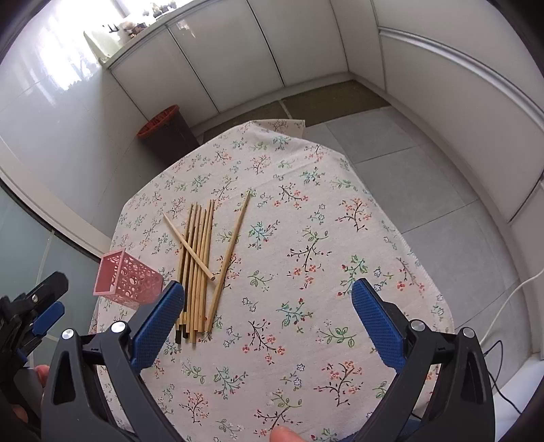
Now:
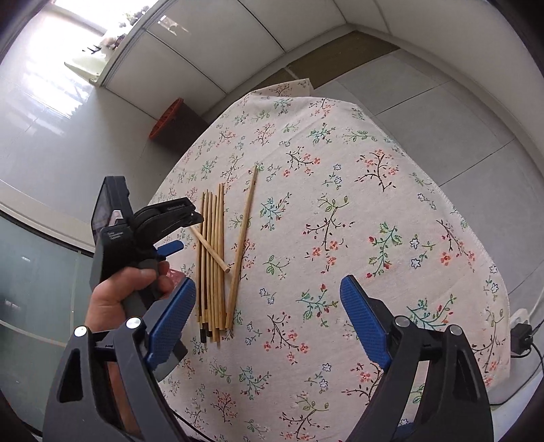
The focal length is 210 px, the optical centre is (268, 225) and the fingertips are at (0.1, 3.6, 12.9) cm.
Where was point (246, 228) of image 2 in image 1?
[234, 244]
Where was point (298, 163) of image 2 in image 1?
[288, 197]
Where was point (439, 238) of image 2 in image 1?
[397, 270]
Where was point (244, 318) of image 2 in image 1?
[224, 323]
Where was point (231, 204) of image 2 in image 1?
[221, 220]
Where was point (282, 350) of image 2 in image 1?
[260, 352]
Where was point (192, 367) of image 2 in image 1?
[162, 367]
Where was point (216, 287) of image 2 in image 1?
[198, 292]
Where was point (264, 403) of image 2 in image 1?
[238, 401]
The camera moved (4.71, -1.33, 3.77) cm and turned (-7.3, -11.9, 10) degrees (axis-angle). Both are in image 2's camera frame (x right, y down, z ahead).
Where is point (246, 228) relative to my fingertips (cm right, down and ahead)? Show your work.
In image 1: (234, 244)
Lens distortion: small
Without the rotation = (234, 244) rotated by (7.3, 11.9, -10) degrees = (279, 219)
Parallax in x = 279 − 246 = 33 px
Pixels from centre = 279 − 268 = 11 px
Depth = (focal length × move right − pixels from centre × move ahead) / parallax = (210 × 4.71 − 11 × 3.77) / 33 = (989.1 − 41.47) / 33 = 947.63 / 33 = 28.7 cm
Right of the camera = (x − centre x) × depth / focal length = (246 − 268) × 28.7 / 210 = -3.0 cm
Down from the camera = (y − centre y) × depth / focal length = (228 − 225) × 28.7 / 210 = 0.4 cm
From the fingertips = (right, down, depth) − fingertips = (-3.0, 0.4, 28.7) − (0.1, 3.6, 12.9) = (-3.1, -3.2, 15.8) cm
Would closing now pinch that exact spot? no
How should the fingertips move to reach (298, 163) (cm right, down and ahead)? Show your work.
In image 1: (288, 197)
Lens distortion: small
Without the rotation = (288, 197) rotated by (7.3, 11.9, -10) degrees = (326, 160)
Parallax in x = 326 − 298 = 28 px
Pixels from centre = 326 − 268 = 58 px
Depth = (focal length × move right − pixels from centre × move ahead) / parallax = (210 × 4.71 − 58 × 3.77) / 28 = (989.1 − 218.66) / 28 = 770.44 / 28 = 27.5 cm
Right of the camera ≈ 4.1 cm
Down from the camera ≈ -8.4 cm
From the fingertips = (right, down, depth) − fingertips = (4.1, -8.4, 27.5) − (0.1, 3.6, 12.9) = (4.0, -12.0, 14.6) cm
Would closing now pinch that exact spot? no
